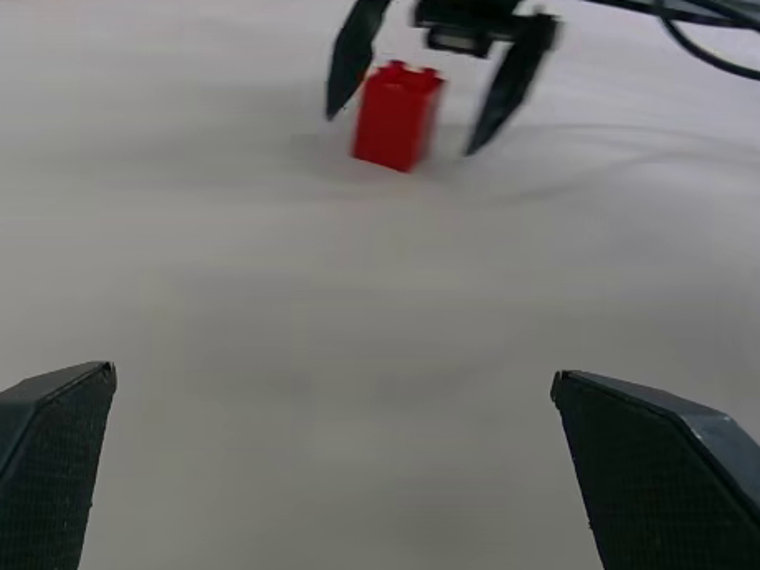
Prompt: Let's figure out how wide the red cube is.
[A] 3.7 cm [B] 7.1 cm
Response: A

Prompt: Depth estimate for the red cube, please.
[A] 51.9 cm [B] 30.2 cm [C] 17.6 cm
Response: B

